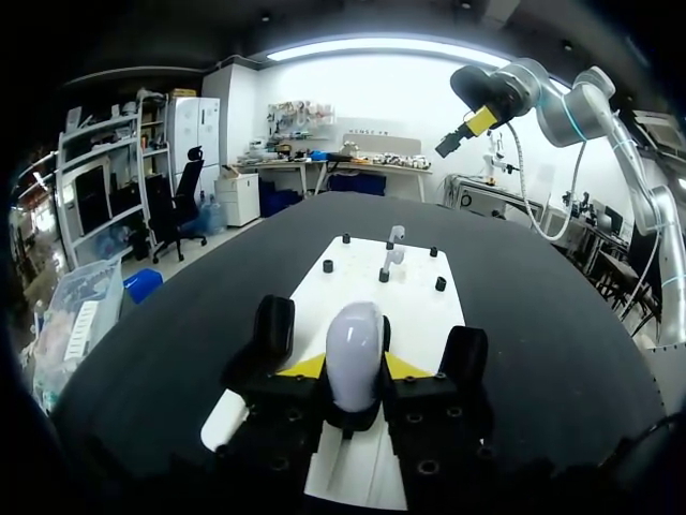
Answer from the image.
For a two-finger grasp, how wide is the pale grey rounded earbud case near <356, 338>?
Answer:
2.4 cm
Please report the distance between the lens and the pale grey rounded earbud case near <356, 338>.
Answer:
9.2 cm
